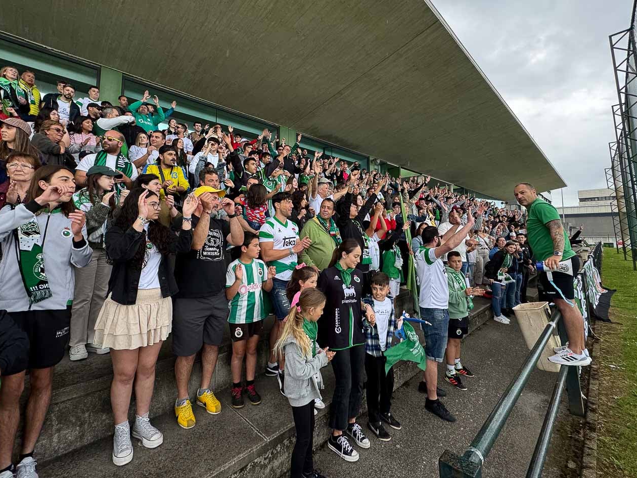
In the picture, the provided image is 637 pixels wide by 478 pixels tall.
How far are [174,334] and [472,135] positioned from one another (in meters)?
19.1

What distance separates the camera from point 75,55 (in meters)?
8.69

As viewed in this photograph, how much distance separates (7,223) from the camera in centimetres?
177

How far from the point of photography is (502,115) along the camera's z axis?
15187mm

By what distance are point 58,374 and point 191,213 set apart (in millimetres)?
1785

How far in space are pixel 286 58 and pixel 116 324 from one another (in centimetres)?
1050

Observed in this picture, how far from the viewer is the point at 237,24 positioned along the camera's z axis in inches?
330

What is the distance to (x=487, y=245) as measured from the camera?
8.77 metres

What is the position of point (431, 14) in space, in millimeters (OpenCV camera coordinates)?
(3583, -7134, 8960)

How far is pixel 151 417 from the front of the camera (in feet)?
8.48

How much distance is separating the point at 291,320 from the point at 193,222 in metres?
1.41

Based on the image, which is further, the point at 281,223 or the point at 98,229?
the point at 281,223

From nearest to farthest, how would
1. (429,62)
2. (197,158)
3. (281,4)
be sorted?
1. (197,158)
2. (281,4)
3. (429,62)

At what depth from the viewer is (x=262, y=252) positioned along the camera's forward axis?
11.7 feet

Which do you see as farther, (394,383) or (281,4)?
(281,4)

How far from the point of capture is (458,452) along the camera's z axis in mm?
3112

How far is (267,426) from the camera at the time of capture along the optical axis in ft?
8.47

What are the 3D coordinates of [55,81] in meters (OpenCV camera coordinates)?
(-8.35, -4.99, 8.69)

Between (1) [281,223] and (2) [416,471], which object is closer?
(2) [416,471]

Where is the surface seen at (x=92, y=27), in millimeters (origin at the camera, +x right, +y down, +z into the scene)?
(-6548, -6110, 7962)

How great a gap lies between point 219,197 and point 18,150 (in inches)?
72.6

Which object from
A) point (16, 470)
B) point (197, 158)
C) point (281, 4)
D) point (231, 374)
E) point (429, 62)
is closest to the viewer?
point (16, 470)

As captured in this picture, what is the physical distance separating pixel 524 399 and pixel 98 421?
17.2 feet
